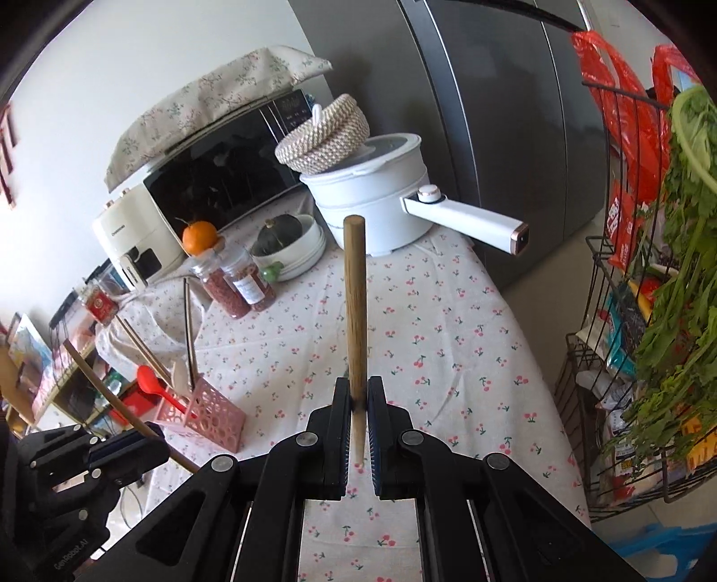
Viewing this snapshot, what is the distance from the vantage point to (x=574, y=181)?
23.28 inches

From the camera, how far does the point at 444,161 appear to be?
0.515 metres

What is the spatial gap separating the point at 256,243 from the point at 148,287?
402mm

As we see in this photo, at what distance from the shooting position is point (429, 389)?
0.298 meters

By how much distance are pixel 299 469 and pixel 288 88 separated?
2.407 ft

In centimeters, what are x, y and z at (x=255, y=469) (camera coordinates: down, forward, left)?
(4.6, 6.9, 3.1)

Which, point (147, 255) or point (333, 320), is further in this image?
point (147, 255)

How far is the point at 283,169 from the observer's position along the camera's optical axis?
0.604 meters

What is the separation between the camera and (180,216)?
1.785 ft

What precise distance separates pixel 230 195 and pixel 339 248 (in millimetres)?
317

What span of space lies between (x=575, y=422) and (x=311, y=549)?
39.4cm

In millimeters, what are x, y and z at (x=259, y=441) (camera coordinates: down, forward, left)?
(167, 319, 133)

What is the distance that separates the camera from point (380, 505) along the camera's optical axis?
8.74 inches

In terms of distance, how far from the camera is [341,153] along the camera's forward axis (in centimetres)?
38.3

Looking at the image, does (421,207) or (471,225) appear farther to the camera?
(421,207)

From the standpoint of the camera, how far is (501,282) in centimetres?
68.5

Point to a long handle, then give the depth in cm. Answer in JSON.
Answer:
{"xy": [472, 220], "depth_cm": 32.1}

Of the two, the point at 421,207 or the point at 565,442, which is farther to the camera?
the point at 421,207
